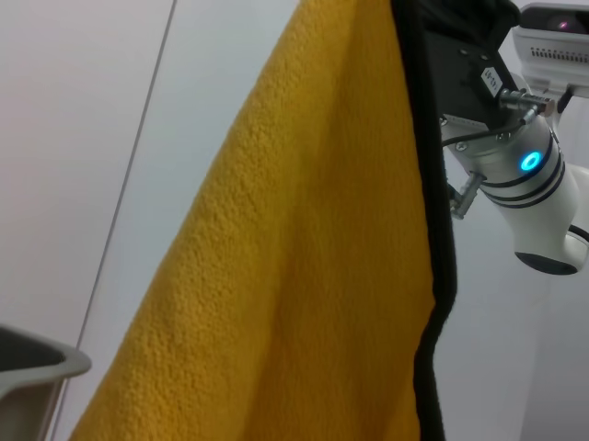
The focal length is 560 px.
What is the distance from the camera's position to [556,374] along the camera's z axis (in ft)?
2.449

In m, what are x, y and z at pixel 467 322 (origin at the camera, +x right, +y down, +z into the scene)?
(0.243, 0.136, 0.764)

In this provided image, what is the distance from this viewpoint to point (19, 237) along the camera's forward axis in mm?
430

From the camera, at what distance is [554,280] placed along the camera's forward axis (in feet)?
2.488

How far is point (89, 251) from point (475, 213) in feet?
1.708

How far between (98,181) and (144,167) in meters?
0.060

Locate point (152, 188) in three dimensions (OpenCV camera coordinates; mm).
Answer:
(-136, -34, 561)

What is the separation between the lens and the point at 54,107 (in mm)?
443

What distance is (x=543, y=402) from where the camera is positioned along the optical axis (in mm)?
741

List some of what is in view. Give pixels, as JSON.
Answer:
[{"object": "yellow towel", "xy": [304, 257]}]

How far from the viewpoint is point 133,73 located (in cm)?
51.8

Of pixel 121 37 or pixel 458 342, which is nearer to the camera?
pixel 121 37

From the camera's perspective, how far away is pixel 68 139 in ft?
1.508

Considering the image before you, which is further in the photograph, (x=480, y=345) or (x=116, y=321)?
(x=480, y=345)

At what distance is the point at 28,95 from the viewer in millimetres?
421

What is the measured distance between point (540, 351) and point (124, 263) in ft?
1.806

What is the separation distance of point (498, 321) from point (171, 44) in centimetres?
54.1
